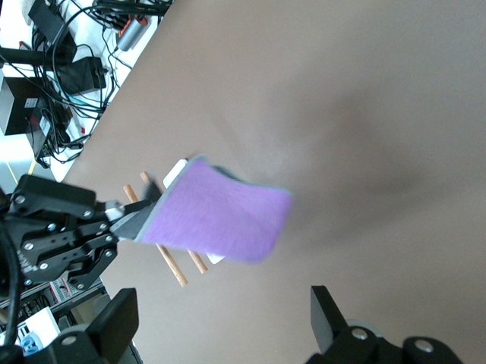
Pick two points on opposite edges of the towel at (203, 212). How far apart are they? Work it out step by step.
Physical size ≈ 11.5 cm
Endpoints: (162, 196), (276, 241)
Size in pixels = sqrt((276 - 162)^2 + (241 - 196)^2) = 123 px
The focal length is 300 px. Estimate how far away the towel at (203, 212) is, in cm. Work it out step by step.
Distance = focal length * physical size / size in pixels = 300 * 11.5 / 123 = 28.0 cm
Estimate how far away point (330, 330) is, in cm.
11.3
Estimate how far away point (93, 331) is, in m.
0.11
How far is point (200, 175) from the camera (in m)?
0.27
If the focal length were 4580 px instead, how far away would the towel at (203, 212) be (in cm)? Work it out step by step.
Distance = focal length * physical size / size in pixels = 4580 * 11.5 / 123 = 428.2 cm
